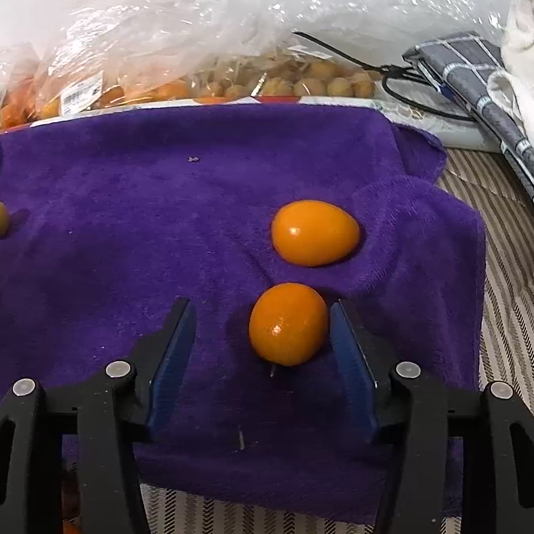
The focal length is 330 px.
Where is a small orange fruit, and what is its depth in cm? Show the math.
Location: (287, 327)
Edge pixels: (279, 364), (297, 283)
Size in pixels = sqrt((297 - 279)^2 + (364 - 283)^2) = 83 px
Physical size ≈ 3.2 cm
Distance = focal length * physical size / size in pixels = 330 * 3.2 / 83 = 12.7 cm
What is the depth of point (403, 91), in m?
0.25
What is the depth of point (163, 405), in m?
0.07
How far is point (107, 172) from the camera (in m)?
0.22
